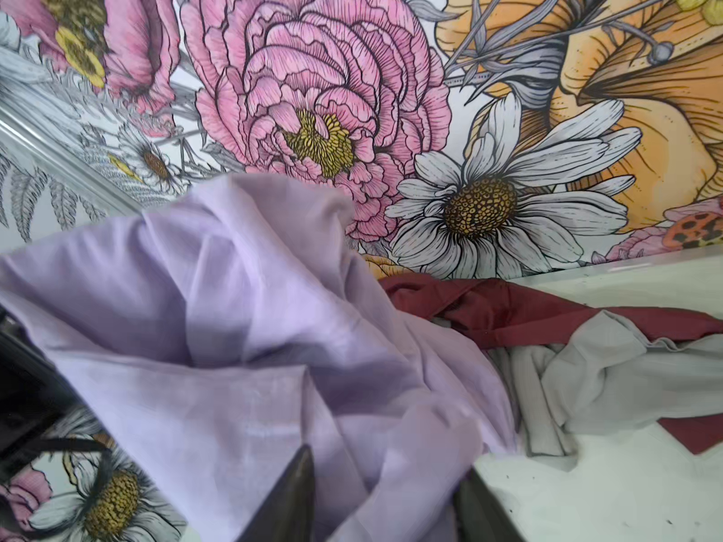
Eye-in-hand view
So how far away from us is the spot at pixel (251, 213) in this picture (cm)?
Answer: I'd say 14.7 cm.
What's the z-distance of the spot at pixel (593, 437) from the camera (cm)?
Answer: Close to 28.2 cm.
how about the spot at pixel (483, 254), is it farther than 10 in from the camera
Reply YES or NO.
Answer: YES
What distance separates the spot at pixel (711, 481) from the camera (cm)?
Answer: The spot at pixel (711, 481) sits about 22.0 cm away.
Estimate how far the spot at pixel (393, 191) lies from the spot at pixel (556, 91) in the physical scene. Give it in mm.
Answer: 212 mm or so.
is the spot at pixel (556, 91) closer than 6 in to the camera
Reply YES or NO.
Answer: NO
